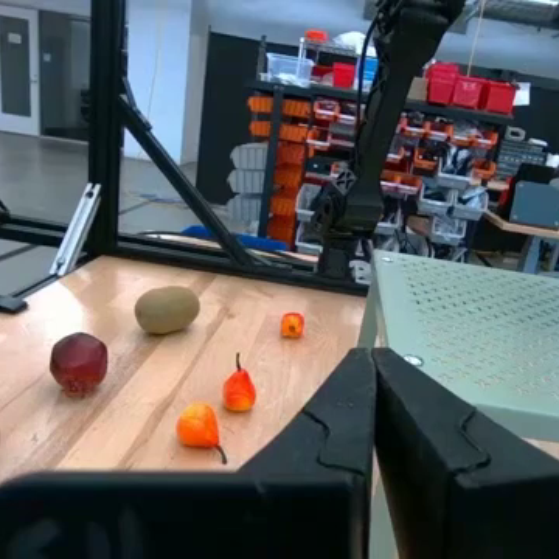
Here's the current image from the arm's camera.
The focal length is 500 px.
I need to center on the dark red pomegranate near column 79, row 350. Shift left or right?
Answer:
left
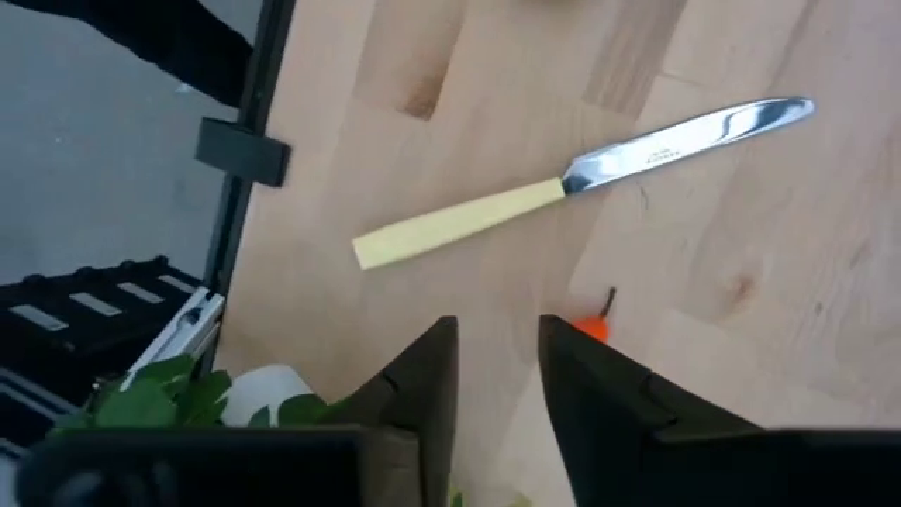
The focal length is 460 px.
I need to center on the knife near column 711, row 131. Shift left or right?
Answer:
right
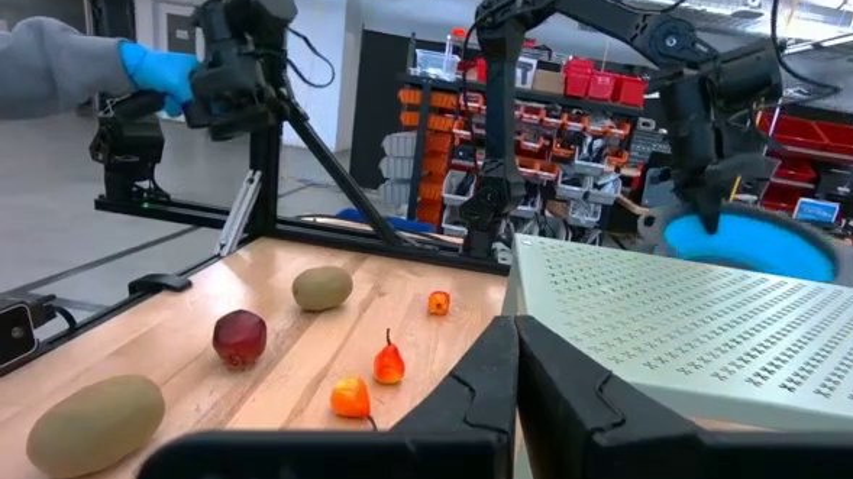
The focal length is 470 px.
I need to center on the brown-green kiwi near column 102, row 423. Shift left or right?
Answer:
left
